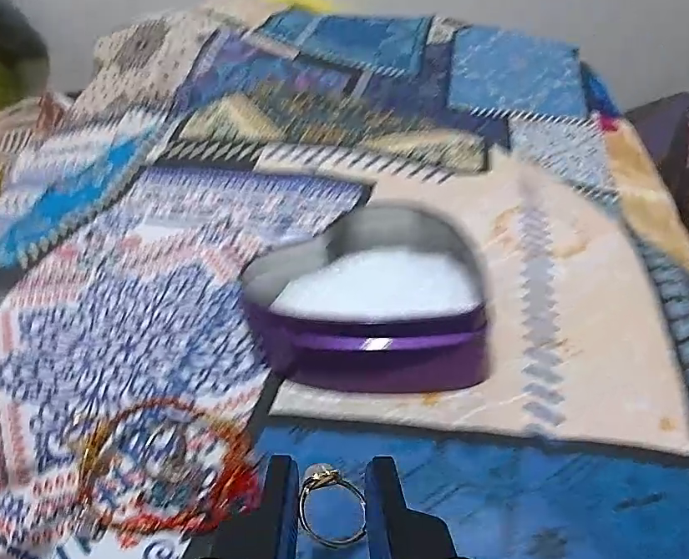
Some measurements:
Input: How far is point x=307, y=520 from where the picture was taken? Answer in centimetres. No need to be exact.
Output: Point x=307, y=520 sits 15 centimetres from the camera.
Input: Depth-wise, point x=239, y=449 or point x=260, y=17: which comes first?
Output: Point x=239, y=449 and point x=260, y=17 differ in depth, and the closer of them is point x=239, y=449.
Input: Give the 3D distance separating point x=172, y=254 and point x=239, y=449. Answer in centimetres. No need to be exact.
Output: Going straight from point x=172, y=254 to point x=239, y=449 covers 15 centimetres.
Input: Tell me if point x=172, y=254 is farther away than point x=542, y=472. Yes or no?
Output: yes
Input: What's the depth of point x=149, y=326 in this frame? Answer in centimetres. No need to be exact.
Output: The camera's distance to point x=149, y=326 comes out to 24 centimetres.
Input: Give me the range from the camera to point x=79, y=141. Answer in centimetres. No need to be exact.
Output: The distance between the lens and point x=79, y=141 is 59 centimetres.
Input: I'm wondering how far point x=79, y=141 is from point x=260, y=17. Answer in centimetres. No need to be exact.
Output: In the real scene, point x=260, y=17 and point x=79, y=141 are separated by 36 centimetres, point to point.
